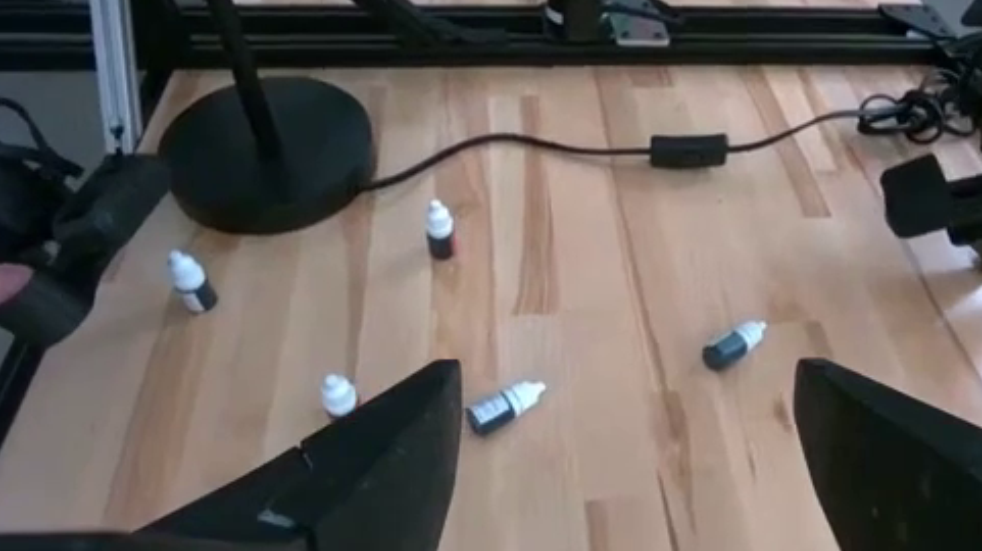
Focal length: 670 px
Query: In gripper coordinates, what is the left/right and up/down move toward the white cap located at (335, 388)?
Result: left by 14.3 cm, down by 12.4 cm
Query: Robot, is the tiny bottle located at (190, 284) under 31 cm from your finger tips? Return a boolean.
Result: false
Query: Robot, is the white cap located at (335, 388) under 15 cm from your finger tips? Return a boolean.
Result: false
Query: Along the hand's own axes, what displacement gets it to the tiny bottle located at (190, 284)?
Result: left by 25.1 cm, down by 8.9 cm, forward by 28.2 cm
